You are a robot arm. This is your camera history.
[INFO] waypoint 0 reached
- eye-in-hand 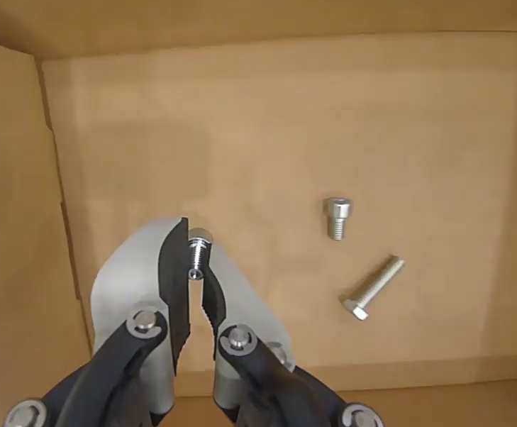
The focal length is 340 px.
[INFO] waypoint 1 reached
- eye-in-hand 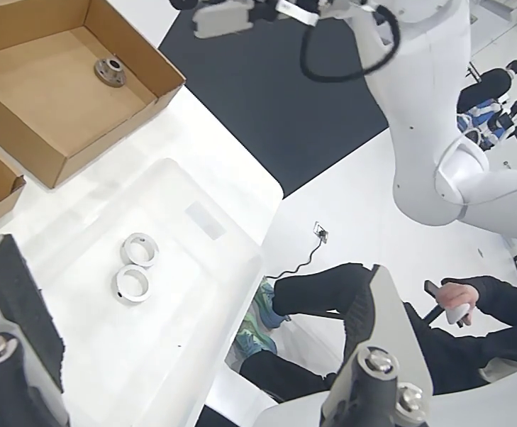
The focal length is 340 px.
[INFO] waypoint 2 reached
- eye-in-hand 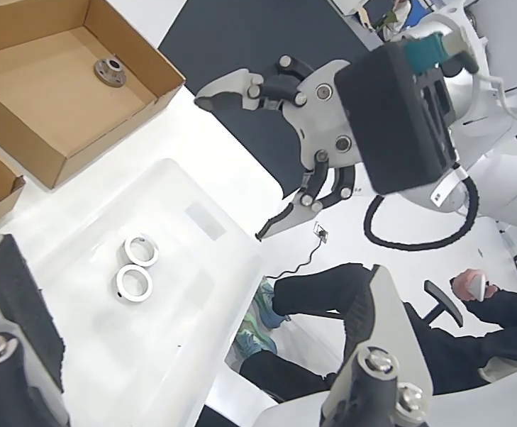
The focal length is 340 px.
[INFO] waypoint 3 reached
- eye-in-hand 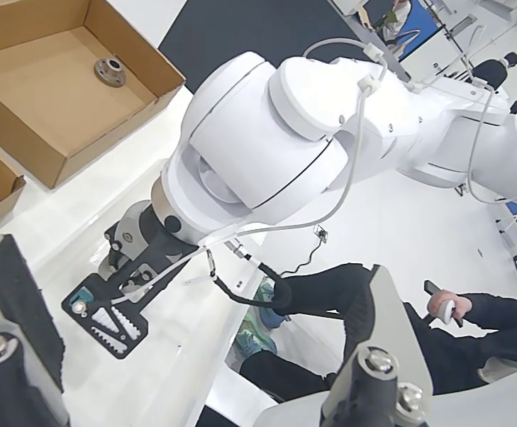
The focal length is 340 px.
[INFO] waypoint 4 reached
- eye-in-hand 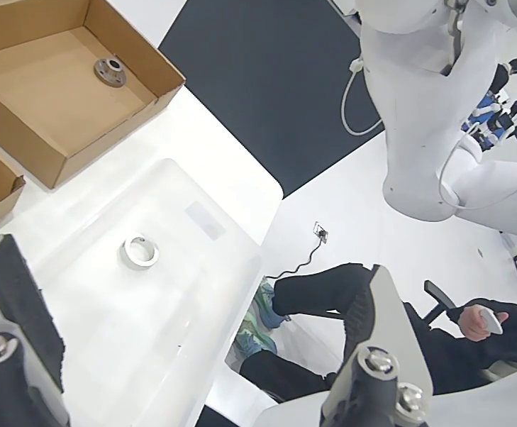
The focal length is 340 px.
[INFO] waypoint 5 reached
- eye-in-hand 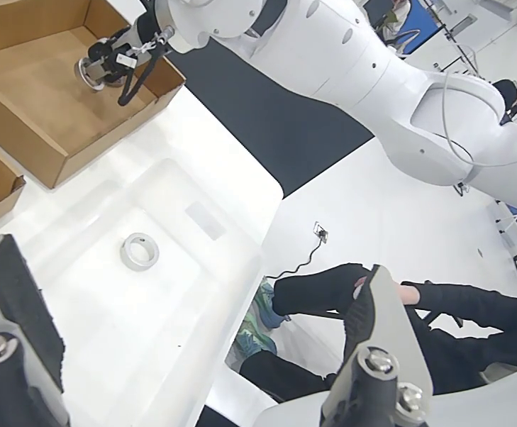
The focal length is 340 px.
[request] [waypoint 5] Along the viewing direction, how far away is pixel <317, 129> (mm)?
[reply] 1235
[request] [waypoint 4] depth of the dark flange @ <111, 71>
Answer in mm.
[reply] 552
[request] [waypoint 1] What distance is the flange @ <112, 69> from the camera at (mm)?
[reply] 551
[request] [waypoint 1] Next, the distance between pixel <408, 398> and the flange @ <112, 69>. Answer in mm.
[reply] 613
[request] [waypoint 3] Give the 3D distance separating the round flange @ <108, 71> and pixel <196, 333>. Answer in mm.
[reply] 447
